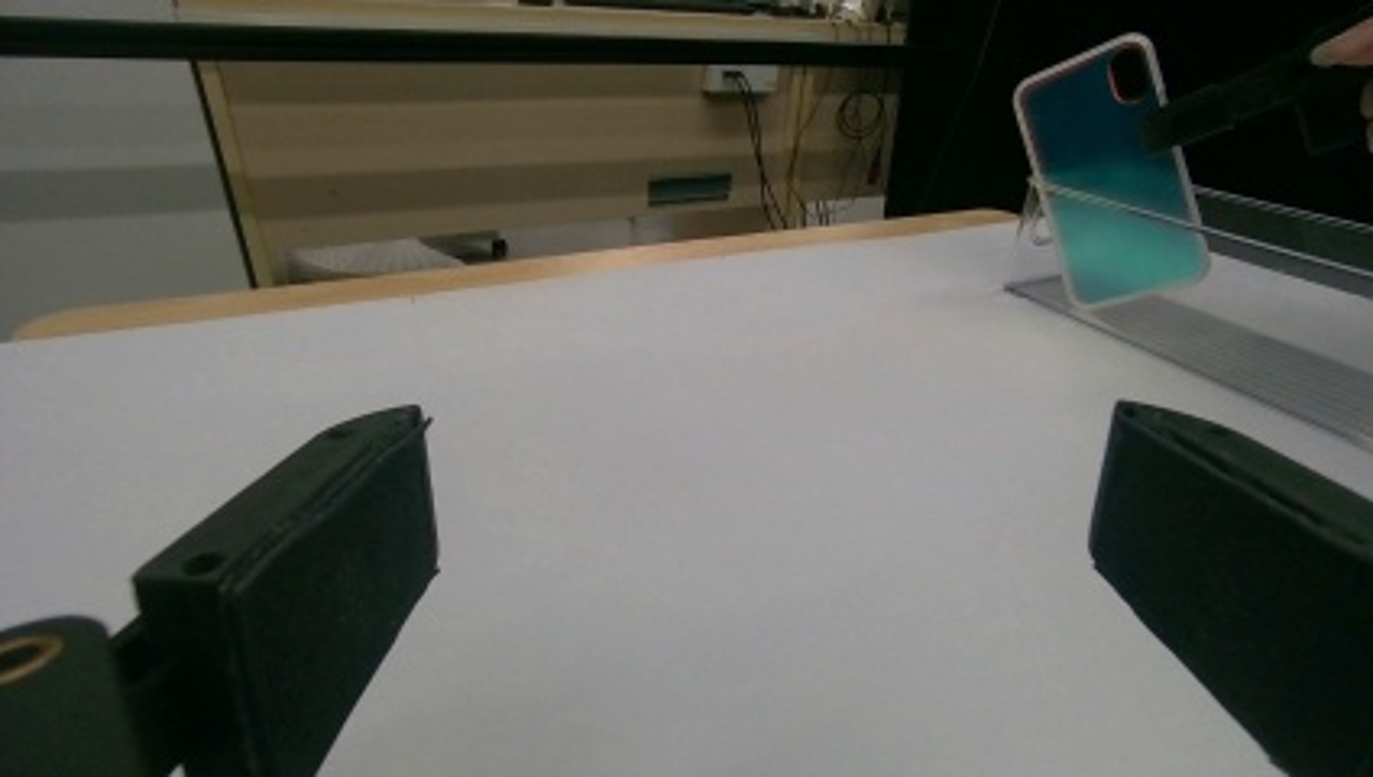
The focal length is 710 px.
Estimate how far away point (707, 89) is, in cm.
150.0
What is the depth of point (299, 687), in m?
0.064
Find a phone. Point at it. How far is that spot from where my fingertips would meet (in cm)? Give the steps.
Where the fingertips would meet: pixel (747, 435), depth ≈ 11.4 cm
Phone: pixel (1109, 182), depth ≈ 40.9 cm
Ahead = object depth - fingertip depth = 40.9 - 11.4 = 29.5 cm
Right of the fingertips ≈ 23.8 cm
Down from the fingertips ≈ -12.8 cm
Total distance = sqrt(ahead^2 + right^2 + down^2) = sqrt(29.5^2 + 23.8^2 + (-12.8)^2) = 40.0 cm
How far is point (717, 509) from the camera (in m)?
0.252
